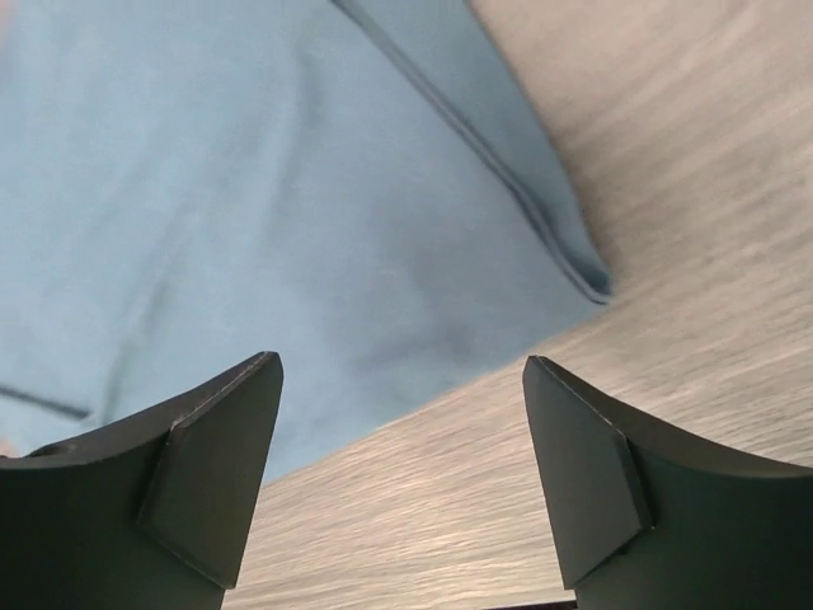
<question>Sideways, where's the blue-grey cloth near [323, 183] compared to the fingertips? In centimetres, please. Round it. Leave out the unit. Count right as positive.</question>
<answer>-4</answer>
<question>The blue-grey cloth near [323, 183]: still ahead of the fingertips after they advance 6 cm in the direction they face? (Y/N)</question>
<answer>Y</answer>
